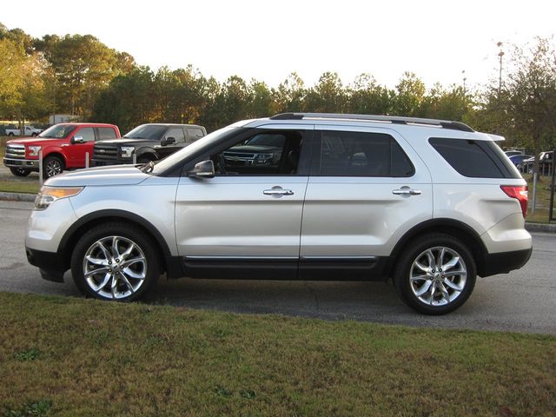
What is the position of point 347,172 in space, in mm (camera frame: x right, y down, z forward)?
(649, -339, 5914)

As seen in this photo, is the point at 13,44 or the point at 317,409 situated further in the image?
the point at 13,44

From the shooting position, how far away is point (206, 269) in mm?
5797

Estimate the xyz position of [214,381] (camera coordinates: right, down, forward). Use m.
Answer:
(-0.39, 1.05, 3.81)

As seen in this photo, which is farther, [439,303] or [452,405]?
[439,303]

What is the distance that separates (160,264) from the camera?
231 inches

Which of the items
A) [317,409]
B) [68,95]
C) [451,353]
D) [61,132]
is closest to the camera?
[317,409]

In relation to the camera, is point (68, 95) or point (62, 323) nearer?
point (62, 323)

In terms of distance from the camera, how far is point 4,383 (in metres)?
3.68

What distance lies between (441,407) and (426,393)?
18 cm

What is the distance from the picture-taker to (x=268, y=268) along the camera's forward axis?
229 inches

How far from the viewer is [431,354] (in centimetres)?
443

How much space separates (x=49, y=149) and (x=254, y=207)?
49.3 ft

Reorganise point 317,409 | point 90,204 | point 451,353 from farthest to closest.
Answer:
point 90,204 → point 451,353 → point 317,409

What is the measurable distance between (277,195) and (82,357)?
2.34 m

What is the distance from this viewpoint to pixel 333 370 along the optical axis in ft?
13.4

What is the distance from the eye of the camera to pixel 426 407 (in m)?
3.60

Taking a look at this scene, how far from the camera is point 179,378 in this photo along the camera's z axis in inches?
151

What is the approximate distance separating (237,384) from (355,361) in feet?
2.90

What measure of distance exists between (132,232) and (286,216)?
140 centimetres

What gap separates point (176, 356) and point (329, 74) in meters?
33.7

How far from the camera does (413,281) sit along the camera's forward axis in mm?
5961

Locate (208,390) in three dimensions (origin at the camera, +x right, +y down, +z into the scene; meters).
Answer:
(-0.41, 1.07, 3.69)
